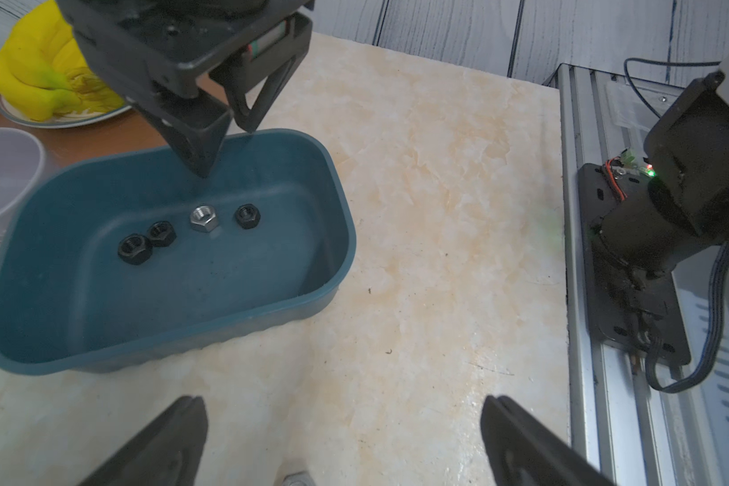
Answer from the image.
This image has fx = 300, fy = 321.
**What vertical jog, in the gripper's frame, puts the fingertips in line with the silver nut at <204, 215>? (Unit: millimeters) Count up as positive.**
-28

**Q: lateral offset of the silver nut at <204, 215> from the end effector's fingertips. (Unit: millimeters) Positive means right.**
-125

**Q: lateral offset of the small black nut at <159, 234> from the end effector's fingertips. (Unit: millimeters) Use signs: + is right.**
-158

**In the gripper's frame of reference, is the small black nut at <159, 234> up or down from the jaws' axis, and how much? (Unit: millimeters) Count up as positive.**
-36

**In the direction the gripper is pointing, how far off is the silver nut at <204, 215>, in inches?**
7.9

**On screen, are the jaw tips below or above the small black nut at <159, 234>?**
below

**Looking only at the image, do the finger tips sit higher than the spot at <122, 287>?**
no

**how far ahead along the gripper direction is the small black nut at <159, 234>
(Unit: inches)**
7.0

